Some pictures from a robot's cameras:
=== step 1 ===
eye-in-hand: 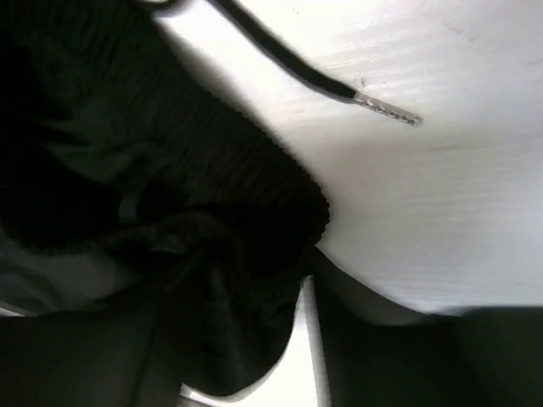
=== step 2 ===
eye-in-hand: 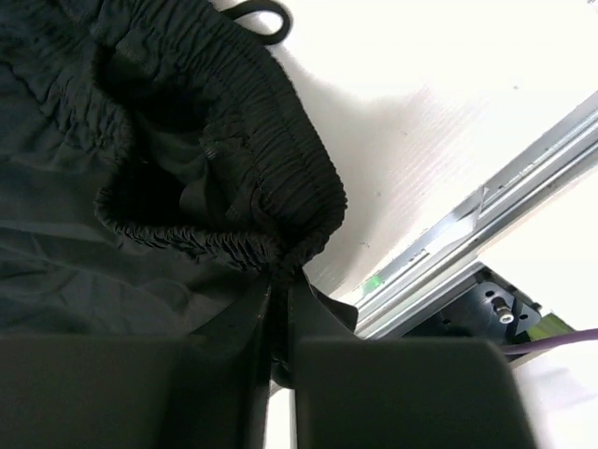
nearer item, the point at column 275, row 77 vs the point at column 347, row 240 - the point at column 275, row 77
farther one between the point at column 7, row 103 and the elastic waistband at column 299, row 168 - the point at column 7, row 103
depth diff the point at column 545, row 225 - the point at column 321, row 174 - 6.7 centimeters
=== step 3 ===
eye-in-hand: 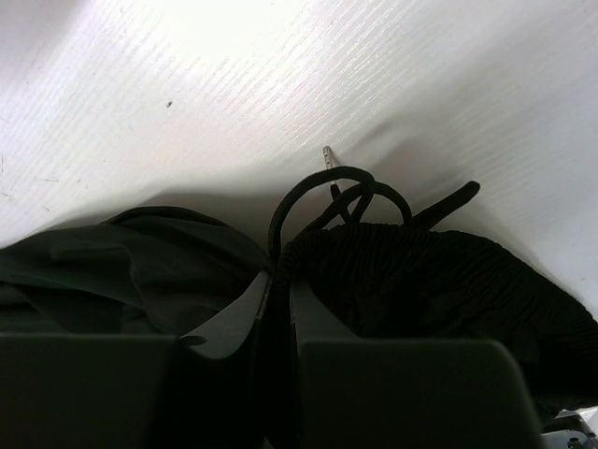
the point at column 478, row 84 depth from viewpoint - 15.4 centimeters
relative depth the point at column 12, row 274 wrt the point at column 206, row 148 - 6.3 centimeters
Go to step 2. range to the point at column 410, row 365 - 3.2 centimeters
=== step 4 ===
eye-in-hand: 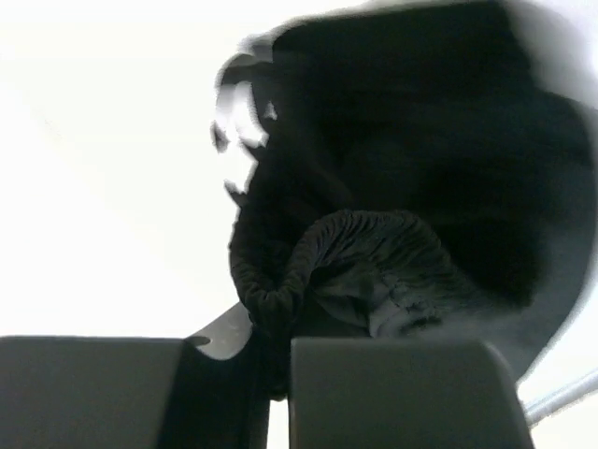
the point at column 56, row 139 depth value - 28.7 centimeters
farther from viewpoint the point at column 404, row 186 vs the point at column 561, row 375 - the point at column 561, row 375
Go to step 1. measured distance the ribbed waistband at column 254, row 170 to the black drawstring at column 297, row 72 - 3.9 centimeters
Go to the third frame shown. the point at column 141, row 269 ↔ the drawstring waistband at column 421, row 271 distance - 16.1 centimeters
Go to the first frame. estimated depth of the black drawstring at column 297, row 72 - 10.1 centimeters
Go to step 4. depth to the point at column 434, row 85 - 16.2 centimeters
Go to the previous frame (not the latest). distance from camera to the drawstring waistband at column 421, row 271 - 18.1 centimeters
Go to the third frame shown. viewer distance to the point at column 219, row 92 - 17.4 centimeters
